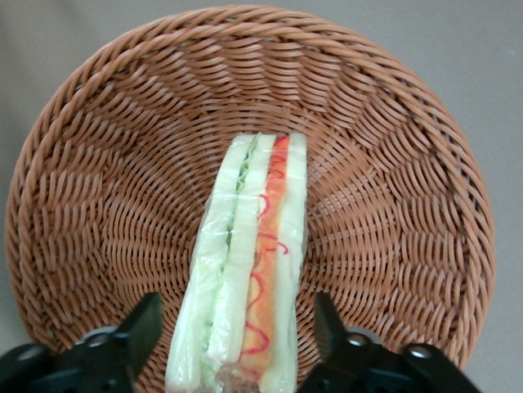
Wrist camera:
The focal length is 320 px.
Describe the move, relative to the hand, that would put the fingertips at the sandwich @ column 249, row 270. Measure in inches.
Right 0.2 inches, up 1.0 inches, back 0.9 inches.

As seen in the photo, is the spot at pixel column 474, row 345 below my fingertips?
Yes.

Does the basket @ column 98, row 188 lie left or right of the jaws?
Left.

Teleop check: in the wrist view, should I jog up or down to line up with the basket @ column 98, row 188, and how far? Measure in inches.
Up 1.9 inches.

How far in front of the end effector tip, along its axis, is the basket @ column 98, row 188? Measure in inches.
2.9 inches.

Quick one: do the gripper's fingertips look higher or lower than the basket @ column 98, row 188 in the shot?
Lower.

